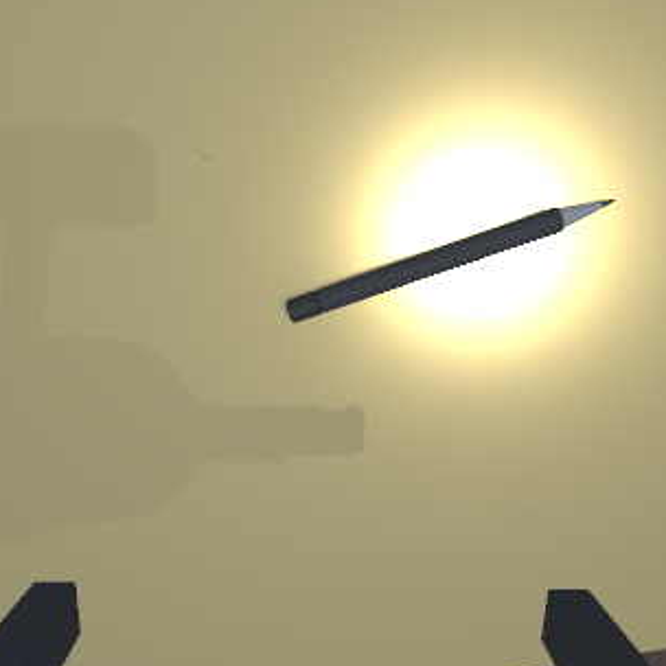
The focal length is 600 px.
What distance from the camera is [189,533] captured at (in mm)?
252

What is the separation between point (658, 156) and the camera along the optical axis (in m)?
0.232

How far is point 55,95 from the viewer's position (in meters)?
0.218

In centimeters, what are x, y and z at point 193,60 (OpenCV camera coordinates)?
(-5.0, -9.6, 21.8)

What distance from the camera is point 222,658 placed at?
0.868 feet

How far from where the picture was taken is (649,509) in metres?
0.259

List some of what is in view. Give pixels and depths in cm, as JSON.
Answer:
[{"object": "pen", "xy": [439, 259], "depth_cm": 22.5}]

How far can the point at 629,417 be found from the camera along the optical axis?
25.0 centimetres

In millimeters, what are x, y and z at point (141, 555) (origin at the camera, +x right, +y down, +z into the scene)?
(-85, 99, 253)

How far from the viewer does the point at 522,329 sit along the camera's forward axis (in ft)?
0.792

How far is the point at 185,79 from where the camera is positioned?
0.219 meters
